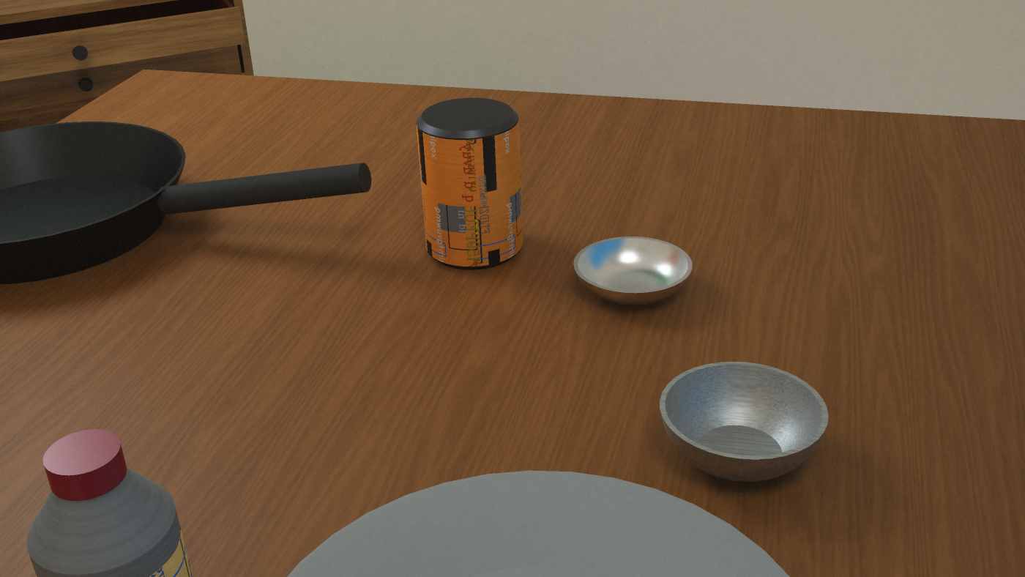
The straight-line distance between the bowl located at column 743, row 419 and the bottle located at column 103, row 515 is 36 cm.
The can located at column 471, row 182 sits 80 cm from the camera.
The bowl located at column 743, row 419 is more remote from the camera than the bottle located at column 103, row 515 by 20 cm.
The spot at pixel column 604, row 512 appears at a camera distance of 58 cm.
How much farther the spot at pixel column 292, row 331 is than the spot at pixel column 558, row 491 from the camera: 18 cm.
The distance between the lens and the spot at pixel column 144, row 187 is 97 cm.
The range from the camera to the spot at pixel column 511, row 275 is 83 cm.
